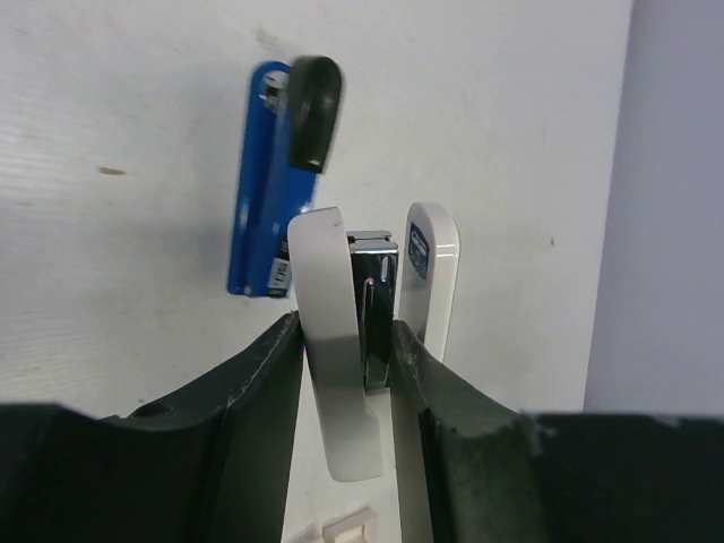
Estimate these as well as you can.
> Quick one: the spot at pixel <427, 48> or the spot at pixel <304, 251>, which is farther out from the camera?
spot at pixel <427, 48>
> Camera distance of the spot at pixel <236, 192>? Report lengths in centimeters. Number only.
28.3
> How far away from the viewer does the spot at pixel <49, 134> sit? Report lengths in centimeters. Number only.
21.5
